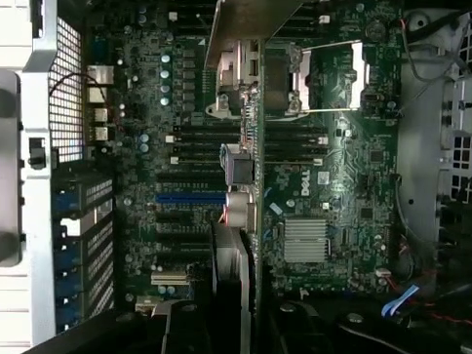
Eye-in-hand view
(1) Estimate the distance between the camera and the point at (386, 272). Tell me briefly.
Solution: Somewhere near 0.408 m.
(2) quick check: the point at (82, 89) or the motherboard at (336, 173) closer to cam? Answer in a sentence.
Solution: The nearer one is the point at (82, 89).
(3) Determine whether the point at (447, 6) is positioned at a distance of less than 0.24 m from the camera.
Solution: no
(4) Please give distance of the point at (386, 272) from the motherboard at (336, 173). Tell me briefly.
Solution: Roughly 0.116 m.
(5) Find the depth of the point at (441, 117). Tell me briefly.
Solution: About 0.416 m.
(6) From where this photo was taken, how far away is the point at (336, 202)? Answer in a sentence.
Solution: It's about 0.398 m away.
(7) Depth estimate for the point at (163, 152), please. Tell me briefly.
Solution: About 0.380 m from the camera.
